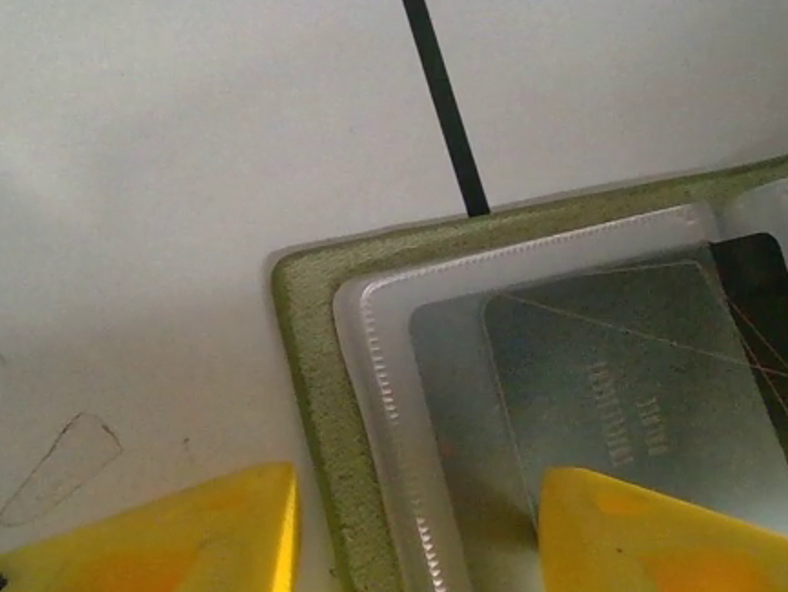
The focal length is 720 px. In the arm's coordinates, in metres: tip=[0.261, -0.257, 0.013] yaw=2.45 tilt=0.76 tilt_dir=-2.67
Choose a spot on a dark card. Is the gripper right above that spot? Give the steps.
Dark card: at (785, 328)
Spot straight below the gripper: (415, 503)
Error right in the picture ≈ 0.061 m
Error up in the picture ≈ 0.024 m
Picture right, in the arm's axes = (cos(yaw), sin(yaw)) = (cos(2.45), sin(2.45)) = (-0.770, 0.638)
Picture up, in the arm's axes = (-sin(yaw), cos(yaw)) = (-0.638, -0.770)
Move = error right · picture right + error up · picture up = 0.061 · (-0.770, 0.638) + 0.024 · (-0.638, -0.770) = (-0.062, 0.020) m
Goal = tip + move = (0.261, -0.257) + (-0.062, 0.020) = (0.199, -0.237) m
Length of the move = √((-0.062)² + 0.020²) = 0.065 m
Lined up (within 0.02 m)? 0.065 ≥ 0.02, so no
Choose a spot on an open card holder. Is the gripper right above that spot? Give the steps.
Open card holder: at (308, 403)
Spot straight below the gripper: (415, 503)
Error right in the picture ≈ -0.013 m
Error up in the picture ≈ 0.013 m
Picture right, in the arm's axes = (cos(yaw), sin(yaw)) = (cos(2.45), sin(2.45)) = (-0.770, 0.638)
Picture up, in the arm's axes = (-sin(yaw), cos(yaw)) = (-0.638, -0.770)
Move = error right · picture right + error up · picture up = -0.013 · (-0.770, 0.638) + 0.013 · (-0.638, -0.770) = (0.002, -0.018) m
Goal = tip + move = (0.261, -0.257) + (0.002, -0.018) = (0.263, -0.275) m
Length of the move = √(0.002² + (-0.018)²) = 0.018 m
Lined up (within 0.02 m)? 0.018 < 0.02, so yes
